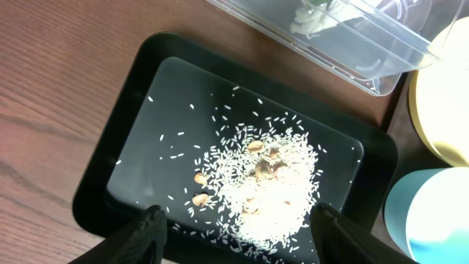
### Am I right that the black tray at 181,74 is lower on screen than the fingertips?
No.

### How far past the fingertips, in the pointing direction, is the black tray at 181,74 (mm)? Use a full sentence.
Projected onto the approach axis, the distance from the fingertips to the black tray at 181,74 comes to 174 mm.

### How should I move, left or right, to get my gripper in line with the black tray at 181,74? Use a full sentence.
In the photo, the black tray at 181,74 is found to the left of the gripper.

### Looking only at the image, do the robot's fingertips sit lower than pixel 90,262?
No.

